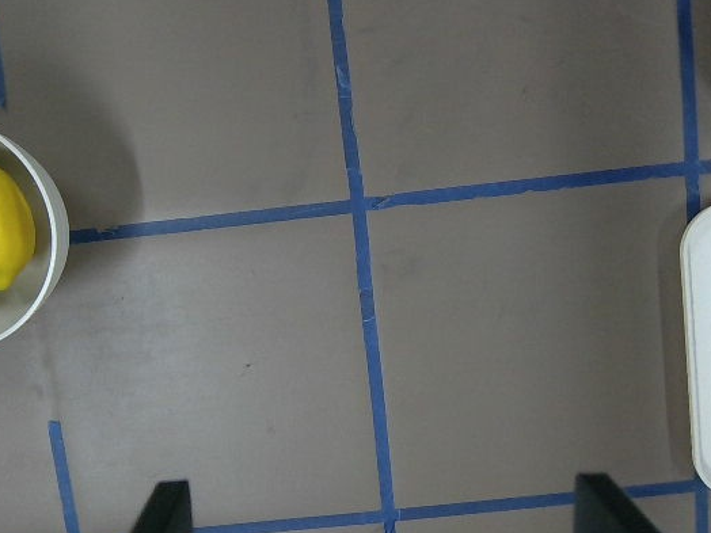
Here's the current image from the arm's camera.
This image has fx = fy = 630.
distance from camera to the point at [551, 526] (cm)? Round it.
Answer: The point at [551, 526] sits about 49 cm away.
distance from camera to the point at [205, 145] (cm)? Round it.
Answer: The point at [205, 145] sits about 45 cm away.
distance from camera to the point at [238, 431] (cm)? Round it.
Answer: The point at [238, 431] sits about 48 cm away.
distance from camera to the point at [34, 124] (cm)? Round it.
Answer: The point at [34, 124] sits about 44 cm away.
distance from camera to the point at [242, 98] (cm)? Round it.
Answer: The point at [242, 98] sits about 44 cm away.
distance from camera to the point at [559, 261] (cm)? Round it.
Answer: The point at [559, 261] sits about 46 cm away.
